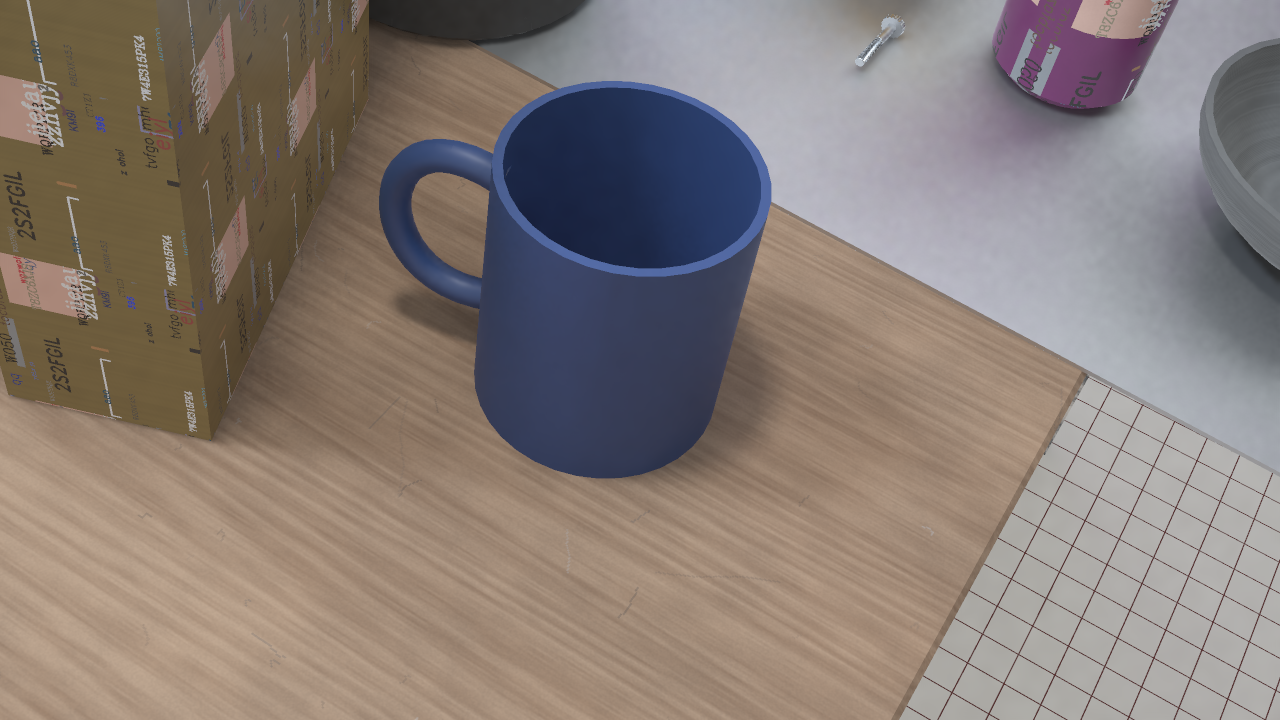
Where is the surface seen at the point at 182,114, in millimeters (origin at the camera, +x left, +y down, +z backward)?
(111, -60, -374)

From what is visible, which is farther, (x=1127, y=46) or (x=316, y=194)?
(x=1127, y=46)

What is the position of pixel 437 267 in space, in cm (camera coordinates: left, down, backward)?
(6.4, -2.9, -48.3)

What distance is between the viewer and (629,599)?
44.9cm

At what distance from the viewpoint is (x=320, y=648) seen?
1.394ft

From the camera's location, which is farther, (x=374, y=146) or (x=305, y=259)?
(x=374, y=146)

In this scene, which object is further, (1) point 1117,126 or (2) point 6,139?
(1) point 1117,126

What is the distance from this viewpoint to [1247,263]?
57.7 centimetres

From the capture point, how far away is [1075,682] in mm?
1459

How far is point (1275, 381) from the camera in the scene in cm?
53.9

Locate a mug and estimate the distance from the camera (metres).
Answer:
[577,320], 0.422 metres

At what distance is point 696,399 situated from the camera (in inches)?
18.24

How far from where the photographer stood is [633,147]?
47.2 centimetres

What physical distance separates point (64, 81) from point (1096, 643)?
4.303 feet

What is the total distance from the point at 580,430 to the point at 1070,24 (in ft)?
0.88

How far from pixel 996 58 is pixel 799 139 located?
101 mm

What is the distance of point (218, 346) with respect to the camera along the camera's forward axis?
0.45 metres

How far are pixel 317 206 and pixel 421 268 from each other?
69 mm
